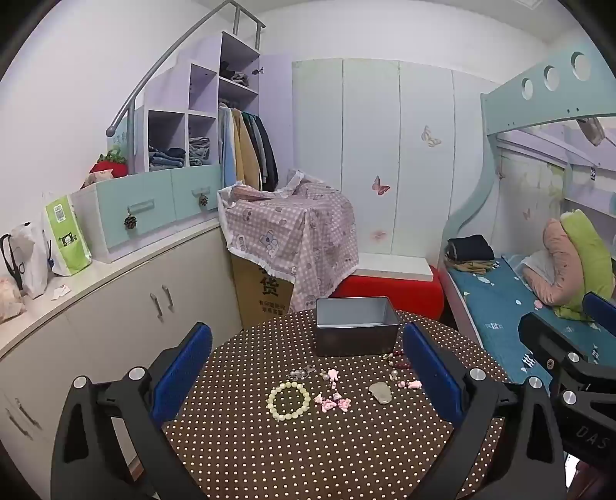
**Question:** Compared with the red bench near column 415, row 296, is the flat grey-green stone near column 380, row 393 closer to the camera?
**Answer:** yep

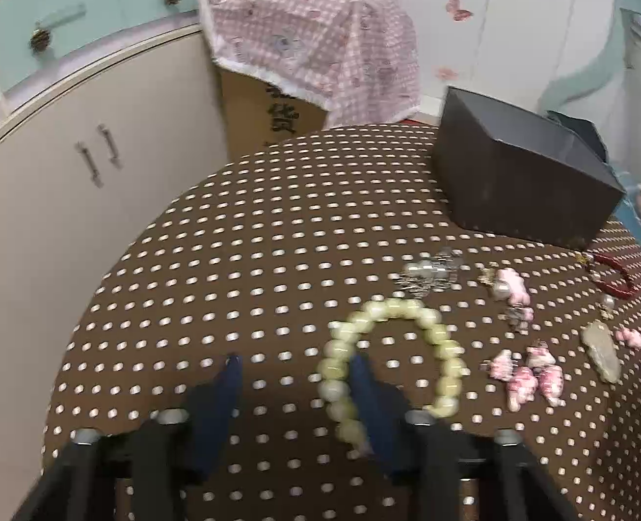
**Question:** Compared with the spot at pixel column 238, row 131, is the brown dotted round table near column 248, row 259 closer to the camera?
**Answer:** yep

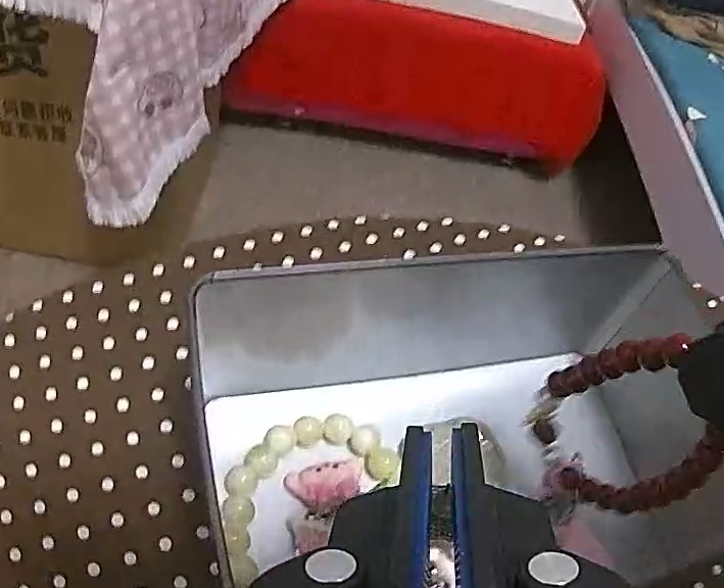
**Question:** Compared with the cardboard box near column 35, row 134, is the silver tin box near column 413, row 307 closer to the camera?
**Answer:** yep

